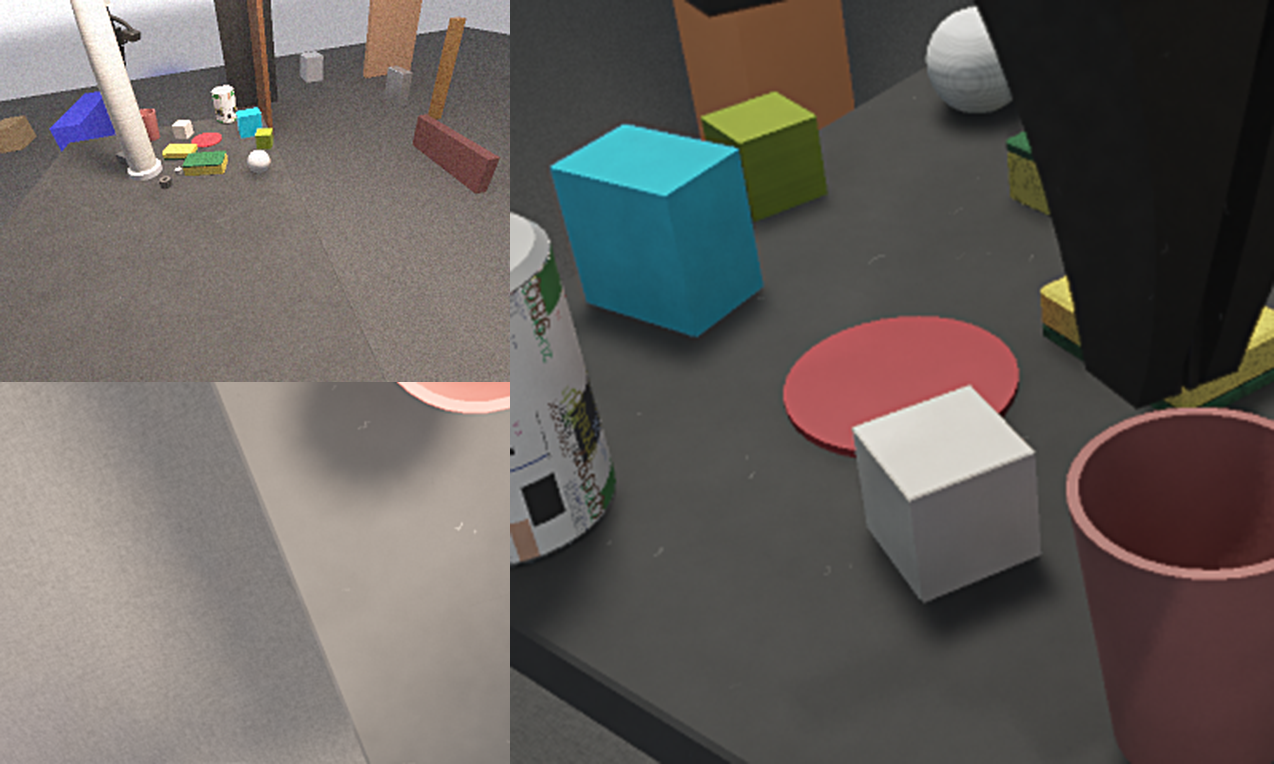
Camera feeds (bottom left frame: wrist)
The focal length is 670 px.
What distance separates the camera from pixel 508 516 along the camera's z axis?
0.992ft

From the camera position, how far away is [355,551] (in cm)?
30.6

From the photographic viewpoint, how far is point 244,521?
1116 millimetres

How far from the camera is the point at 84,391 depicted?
3.391 feet

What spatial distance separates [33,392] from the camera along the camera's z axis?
1032mm

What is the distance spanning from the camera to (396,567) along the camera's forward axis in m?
0.309

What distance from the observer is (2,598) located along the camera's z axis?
1.150 m

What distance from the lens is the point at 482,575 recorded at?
31.2 centimetres

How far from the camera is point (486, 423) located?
288 millimetres
